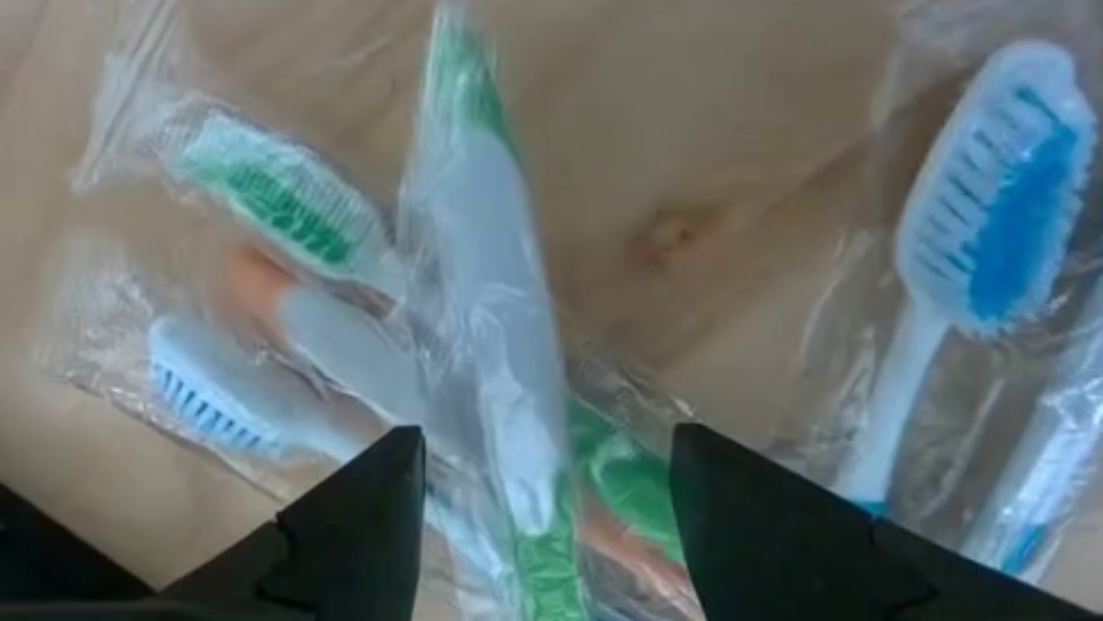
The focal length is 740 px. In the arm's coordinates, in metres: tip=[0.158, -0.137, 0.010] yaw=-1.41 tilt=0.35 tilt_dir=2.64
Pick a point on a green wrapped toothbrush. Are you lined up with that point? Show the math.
Green wrapped toothbrush: pixel (503, 406)
Going straight down, the gripper lands at: (550, 412)
Gap right in the image ≈ -0.008 m
Gap up in the image ≈ 0.000 m
Image right, in the arm's axes = (cos(yaw), sin(yaw)) = (cos(-1.41), sin(-1.41)) = (0.160, -0.987)
Image up, in the arm's axes = (-sin(yaw), cos(yaw)) = (0.987, 0.160)
Move = gap right * image right + gap up * image up = -0.008 * (0.160, -0.987) + 0.000 * (0.987, 0.160) = (-0.001, 0.008) m
Goal = tip + move = (0.158, -0.137) + (-0.001, 0.008) = (0.157, -0.129) m
Distance to move = sqrt((-0.001)^2 + 0.008^2) = 0.008 m
Lined up (within 0.02 m)? 0.008 < 0.02, so yes
